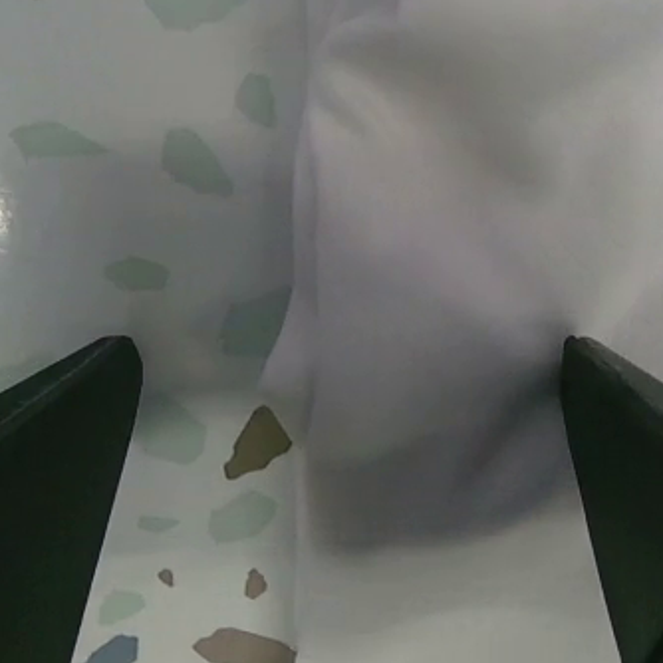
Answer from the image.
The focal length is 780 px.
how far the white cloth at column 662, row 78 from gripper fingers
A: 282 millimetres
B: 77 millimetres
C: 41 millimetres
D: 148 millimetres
B

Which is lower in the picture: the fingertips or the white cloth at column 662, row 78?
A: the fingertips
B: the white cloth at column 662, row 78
A

